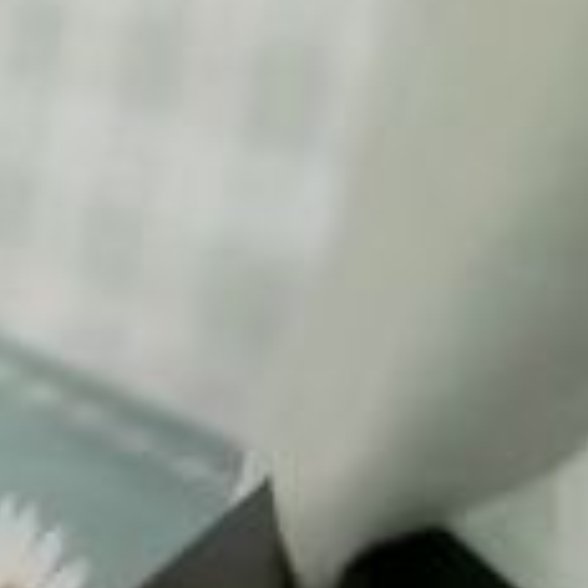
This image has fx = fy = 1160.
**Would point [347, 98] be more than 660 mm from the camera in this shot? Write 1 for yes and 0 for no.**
0

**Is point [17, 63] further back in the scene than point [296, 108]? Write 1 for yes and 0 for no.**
1

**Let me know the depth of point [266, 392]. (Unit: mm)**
Maybe 477 mm.

